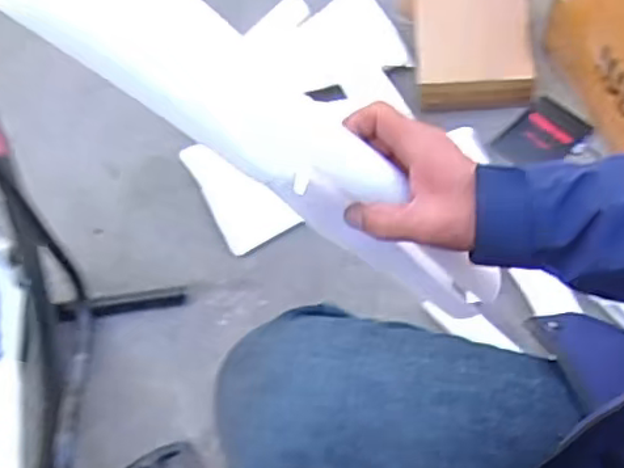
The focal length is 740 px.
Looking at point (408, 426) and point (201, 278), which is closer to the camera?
point (408, 426)

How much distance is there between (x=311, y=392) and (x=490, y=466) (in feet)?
0.36

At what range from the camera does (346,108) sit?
107.3 centimetres

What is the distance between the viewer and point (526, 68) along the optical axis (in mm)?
1139

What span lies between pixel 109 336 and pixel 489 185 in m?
0.63

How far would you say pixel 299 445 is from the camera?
0.39 metres

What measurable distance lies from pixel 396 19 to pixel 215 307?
1.688 feet

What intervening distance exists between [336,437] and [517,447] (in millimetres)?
103

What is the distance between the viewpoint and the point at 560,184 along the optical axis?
499 mm

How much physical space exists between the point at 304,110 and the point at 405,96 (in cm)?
14.7

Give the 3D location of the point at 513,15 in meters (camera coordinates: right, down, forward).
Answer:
(0.297, -0.317, 1.086)

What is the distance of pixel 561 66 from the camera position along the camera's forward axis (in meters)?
1.07

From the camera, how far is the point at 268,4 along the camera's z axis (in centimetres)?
131.4

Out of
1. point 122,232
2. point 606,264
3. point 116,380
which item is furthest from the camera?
point 122,232

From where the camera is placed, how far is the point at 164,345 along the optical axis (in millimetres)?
981

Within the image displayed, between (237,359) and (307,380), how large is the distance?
0.183ft

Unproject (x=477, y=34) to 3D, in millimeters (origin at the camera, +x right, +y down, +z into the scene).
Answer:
(250, -294, 1111)

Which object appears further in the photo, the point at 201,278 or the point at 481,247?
the point at 201,278

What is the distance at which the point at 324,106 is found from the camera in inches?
41.74

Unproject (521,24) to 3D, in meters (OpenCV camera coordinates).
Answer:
(0.310, -0.306, 1.093)

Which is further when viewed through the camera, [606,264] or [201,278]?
[201,278]

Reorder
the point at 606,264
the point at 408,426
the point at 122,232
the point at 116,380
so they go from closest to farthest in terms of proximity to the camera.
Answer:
the point at 408,426 → the point at 606,264 → the point at 116,380 → the point at 122,232

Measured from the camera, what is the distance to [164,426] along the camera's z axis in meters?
0.93
